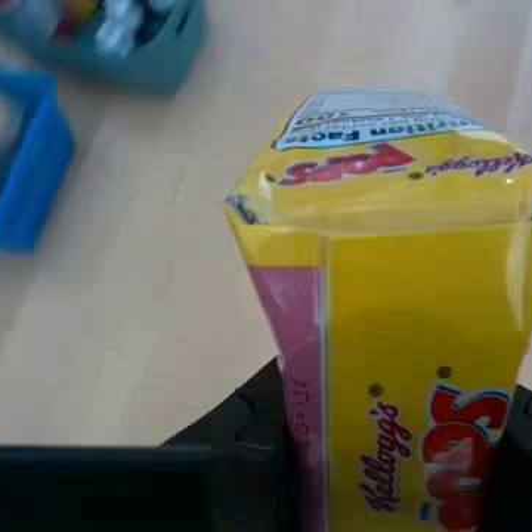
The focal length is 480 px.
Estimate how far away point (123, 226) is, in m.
0.33
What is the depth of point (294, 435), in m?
0.07
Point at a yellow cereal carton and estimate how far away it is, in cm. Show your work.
Location: (401, 219)
Opposite edges: (252, 277), (520, 360)
Size in the image = sqrt((520 - 252)**2 + (360 - 277)**2) = 281 px
Real size ~ 3.4 cm
Depth = focal length * real size / size in the image = 480 * 3.4 / 281 = 5.8 cm
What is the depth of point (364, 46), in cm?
35.3
